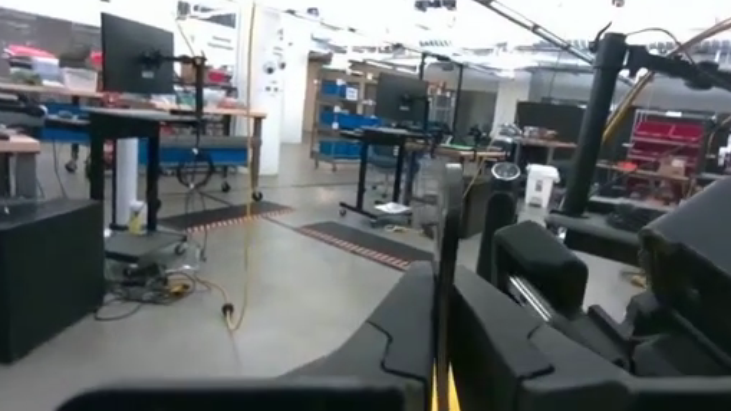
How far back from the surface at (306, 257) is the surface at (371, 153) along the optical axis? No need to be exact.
Roughly 1.8 m farther from the camera.
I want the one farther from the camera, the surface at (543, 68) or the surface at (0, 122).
The farther one is the surface at (543, 68).
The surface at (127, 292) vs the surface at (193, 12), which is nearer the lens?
the surface at (127, 292)
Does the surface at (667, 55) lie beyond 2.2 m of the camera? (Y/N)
N
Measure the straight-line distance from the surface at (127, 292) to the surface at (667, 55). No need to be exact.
Just about 2.8 m.
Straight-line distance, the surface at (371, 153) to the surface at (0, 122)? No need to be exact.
About 3.6 m, straight-line.
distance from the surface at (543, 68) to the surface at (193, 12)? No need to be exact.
About 4.2 m apart.
